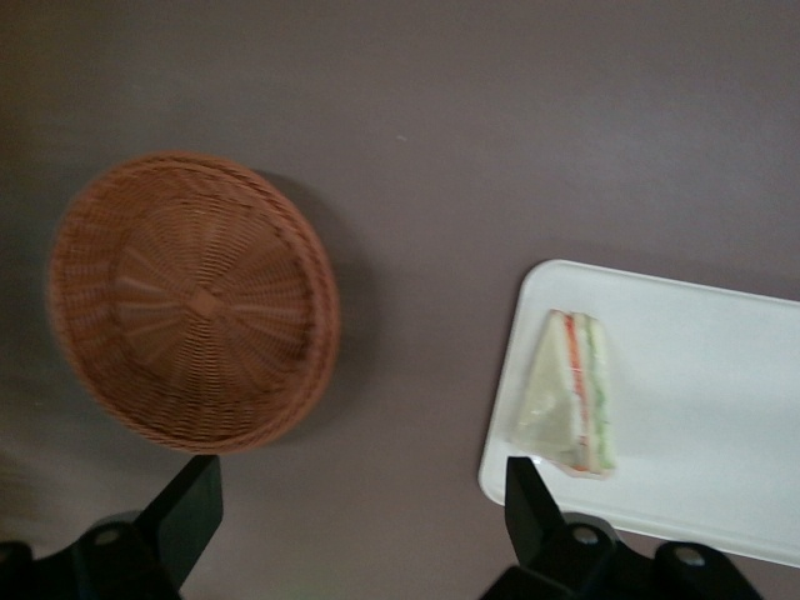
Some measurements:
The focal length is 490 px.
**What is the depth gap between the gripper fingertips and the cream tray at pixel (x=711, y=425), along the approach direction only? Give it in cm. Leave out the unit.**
29.4

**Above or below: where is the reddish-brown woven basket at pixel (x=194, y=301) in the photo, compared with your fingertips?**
Above

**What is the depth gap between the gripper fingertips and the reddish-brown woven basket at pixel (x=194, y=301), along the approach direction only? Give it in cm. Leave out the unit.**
34.2

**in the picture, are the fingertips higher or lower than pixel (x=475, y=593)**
Higher

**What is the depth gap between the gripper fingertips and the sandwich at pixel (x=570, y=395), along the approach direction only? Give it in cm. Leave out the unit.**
30.7

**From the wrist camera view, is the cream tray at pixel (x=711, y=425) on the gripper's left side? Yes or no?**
No

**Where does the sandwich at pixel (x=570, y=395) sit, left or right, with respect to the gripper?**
right

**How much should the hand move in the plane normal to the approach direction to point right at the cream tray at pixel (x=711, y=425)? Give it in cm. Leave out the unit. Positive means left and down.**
(-31.8, 11.6)

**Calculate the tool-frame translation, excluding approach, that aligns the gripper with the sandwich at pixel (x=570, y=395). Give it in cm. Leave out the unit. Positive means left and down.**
(-18.0, 8.9)

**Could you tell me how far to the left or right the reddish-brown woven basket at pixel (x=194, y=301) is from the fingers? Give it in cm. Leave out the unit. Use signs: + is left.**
20.2

